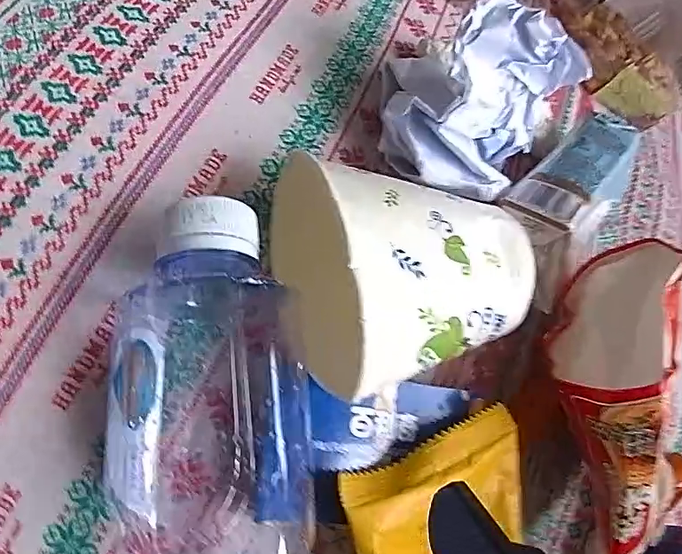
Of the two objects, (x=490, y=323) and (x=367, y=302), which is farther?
(x=490, y=323)

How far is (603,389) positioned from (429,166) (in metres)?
0.107

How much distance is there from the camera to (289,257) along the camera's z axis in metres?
0.188

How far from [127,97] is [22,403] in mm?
124

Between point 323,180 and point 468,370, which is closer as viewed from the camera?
point 323,180

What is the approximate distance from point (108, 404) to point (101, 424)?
0.033ft

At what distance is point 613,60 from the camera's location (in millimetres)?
329

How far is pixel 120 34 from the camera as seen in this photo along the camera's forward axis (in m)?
0.202

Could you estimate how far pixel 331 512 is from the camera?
0.186m

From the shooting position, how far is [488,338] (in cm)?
19.1

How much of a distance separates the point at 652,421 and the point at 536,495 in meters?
0.087

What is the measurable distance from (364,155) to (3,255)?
15.4 cm

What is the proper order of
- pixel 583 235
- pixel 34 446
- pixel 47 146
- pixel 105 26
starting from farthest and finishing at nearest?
pixel 583 235
pixel 105 26
pixel 47 146
pixel 34 446

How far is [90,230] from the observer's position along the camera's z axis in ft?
0.579

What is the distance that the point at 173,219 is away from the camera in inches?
6.19

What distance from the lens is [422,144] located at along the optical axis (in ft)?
0.691

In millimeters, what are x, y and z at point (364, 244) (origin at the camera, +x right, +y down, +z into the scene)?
(7, -10, 159)

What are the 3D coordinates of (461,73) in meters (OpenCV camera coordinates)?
(0.049, -0.077, 0.196)

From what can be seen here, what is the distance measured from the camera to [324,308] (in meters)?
0.167

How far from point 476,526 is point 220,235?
10.5cm

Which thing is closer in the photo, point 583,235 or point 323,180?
point 323,180

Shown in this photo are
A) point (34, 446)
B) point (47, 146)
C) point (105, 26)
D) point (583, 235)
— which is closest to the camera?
point (34, 446)

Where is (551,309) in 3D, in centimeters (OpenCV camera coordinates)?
(9.7, 1.2, 23.8)
